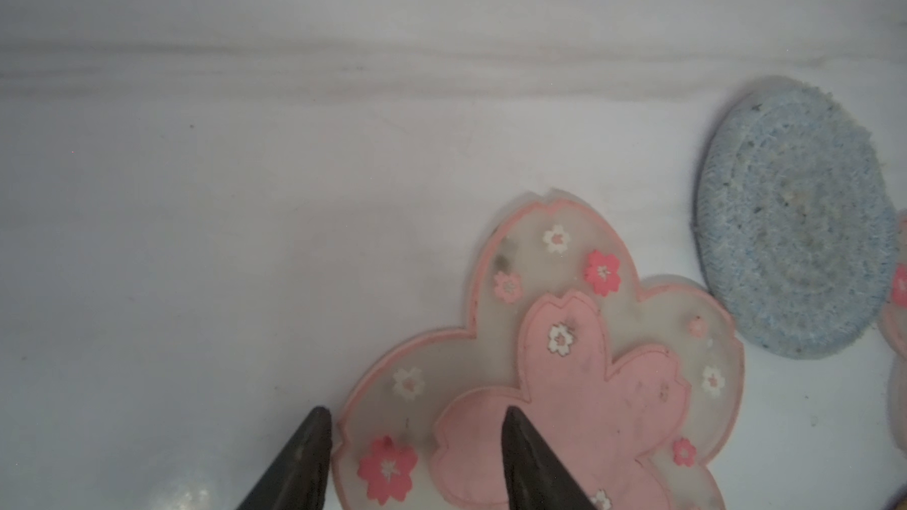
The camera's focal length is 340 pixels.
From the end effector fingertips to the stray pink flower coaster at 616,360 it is 8 cm.
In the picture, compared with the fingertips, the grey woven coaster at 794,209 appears higher.
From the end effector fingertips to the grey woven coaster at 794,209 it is 18 cm.
